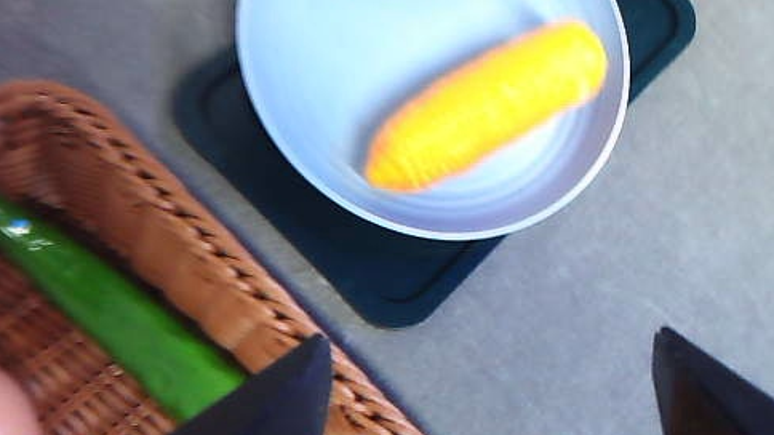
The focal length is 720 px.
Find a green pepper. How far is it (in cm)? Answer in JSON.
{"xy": [175, 363], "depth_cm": 29.3}
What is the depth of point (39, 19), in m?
0.350
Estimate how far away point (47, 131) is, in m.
0.291
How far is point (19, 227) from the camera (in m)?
0.285
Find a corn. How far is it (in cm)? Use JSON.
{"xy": [474, 111], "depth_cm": 37.6}
